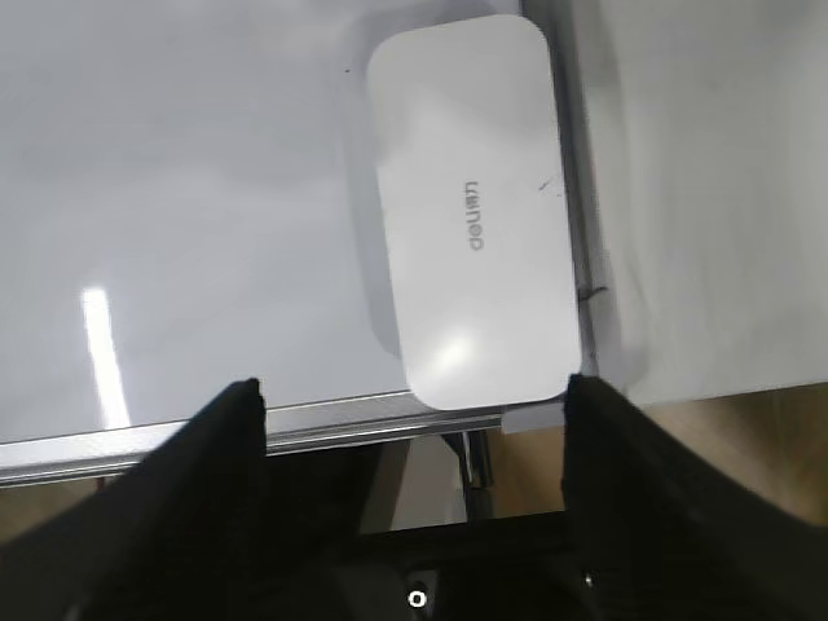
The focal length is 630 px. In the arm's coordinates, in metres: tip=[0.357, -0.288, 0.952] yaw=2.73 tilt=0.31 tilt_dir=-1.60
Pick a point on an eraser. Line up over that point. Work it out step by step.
Eraser: pixel (472, 233)
Spot straight below the gripper: (438, 324)
Error right in the picture ~ 0.012 m
Error up in the picture ~ 0.030 m
Picture right, in the arm's axes = (cos(yaw), sin(yaw)) = (cos(2.73), sin(2.73)) = (-0.916, 0.400)
Picture up, in the arm's axes = (-sin(yaw), cos(yaw)) = (-0.400, -0.916)
Move = error right * picture right + error up * picture up = 0.012 * (-0.916, 0.400) + 0.030 * (-0.400, -0.916) = (-0.023, -0.023) m
New position = tip + move = (0.357, -0.288) + (-0.023, -0.023) = (0.334, -0.311) m
Distance to move = sqrt((-0.023)**2 + (-0.023)**2) = 0.033 m
Already lined up (within 0.02 m)? 0.033 >= 0.02, so no
